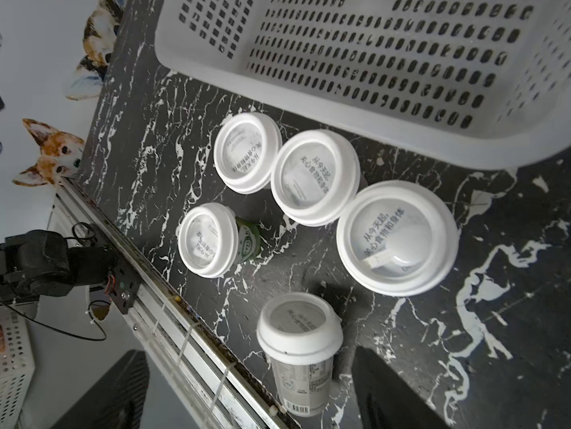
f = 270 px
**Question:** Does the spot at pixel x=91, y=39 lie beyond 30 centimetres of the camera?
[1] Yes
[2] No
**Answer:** [1] Yes

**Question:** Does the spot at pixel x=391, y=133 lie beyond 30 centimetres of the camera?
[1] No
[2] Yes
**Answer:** [1] No

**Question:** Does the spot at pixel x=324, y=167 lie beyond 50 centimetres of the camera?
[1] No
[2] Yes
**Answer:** [1] No

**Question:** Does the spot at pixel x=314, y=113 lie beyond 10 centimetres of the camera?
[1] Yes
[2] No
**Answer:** [1] Yes

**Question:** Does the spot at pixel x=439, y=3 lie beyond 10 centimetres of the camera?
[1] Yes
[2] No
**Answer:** [1] Yes

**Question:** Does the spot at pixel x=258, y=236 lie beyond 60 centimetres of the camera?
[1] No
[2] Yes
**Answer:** [1] No

